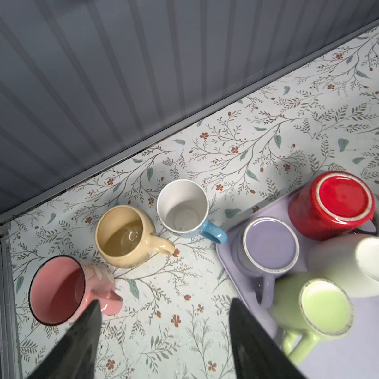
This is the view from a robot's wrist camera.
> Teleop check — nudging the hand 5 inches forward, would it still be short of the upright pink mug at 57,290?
yes
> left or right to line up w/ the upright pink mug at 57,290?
left
